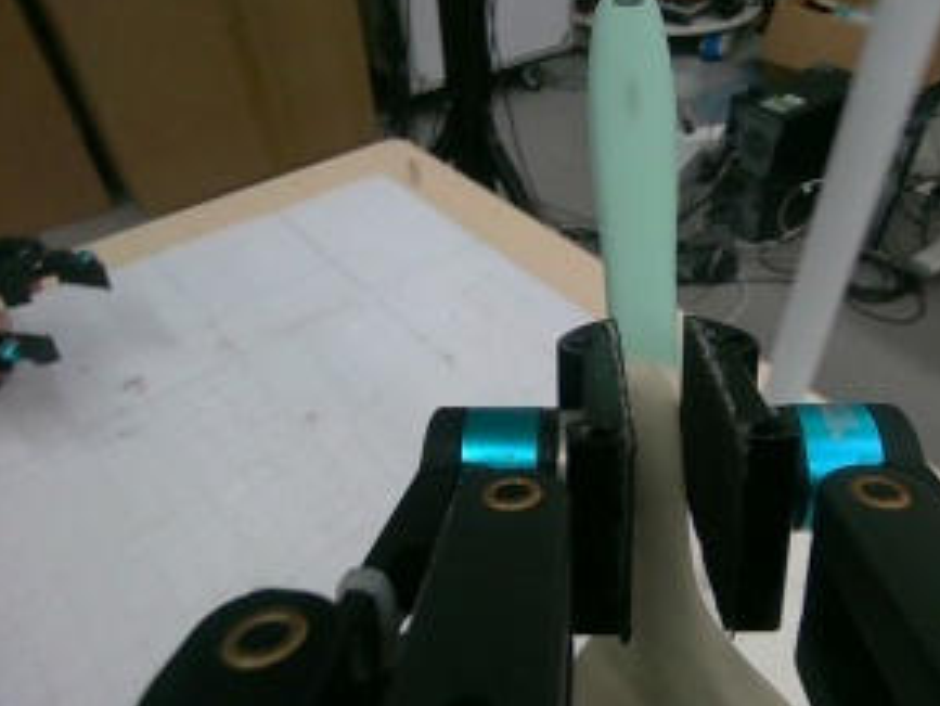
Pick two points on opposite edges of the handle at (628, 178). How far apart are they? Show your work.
Physical size ≈ 1.7 cm
Edge pixels: (593, 179), (678, 178)
Apparent size = √((678 - 593)² + (179 - 178)²) = 85 px
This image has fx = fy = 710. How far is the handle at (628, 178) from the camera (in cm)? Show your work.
Depth = focal length · physical size / apparent size = 710 · 1.7 / 85 = 14.2 cm
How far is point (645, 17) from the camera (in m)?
0.15
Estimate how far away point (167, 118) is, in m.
1.75
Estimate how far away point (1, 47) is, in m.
1.54
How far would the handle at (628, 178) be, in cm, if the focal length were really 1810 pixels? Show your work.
Depth = focal length · physical size / apparent size = 1810 · 1.7 / 85 = 36.2 cm
